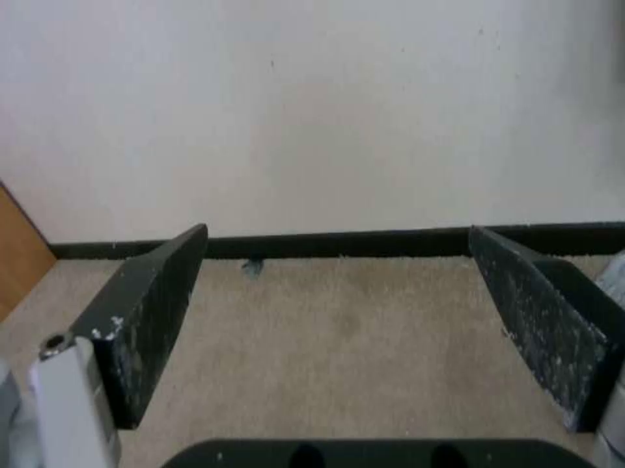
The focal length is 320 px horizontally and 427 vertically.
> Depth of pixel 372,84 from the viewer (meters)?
Estimated at 0.548 m.
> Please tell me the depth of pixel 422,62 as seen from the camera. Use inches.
It's roughly 20.0 in from the lens.
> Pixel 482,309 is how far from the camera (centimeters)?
That's 57.6 cm.
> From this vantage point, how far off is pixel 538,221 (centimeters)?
It's roughly 58.7 cm from the lens.
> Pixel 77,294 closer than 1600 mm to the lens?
Yep.
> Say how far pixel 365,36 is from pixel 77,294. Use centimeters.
102.5 cm
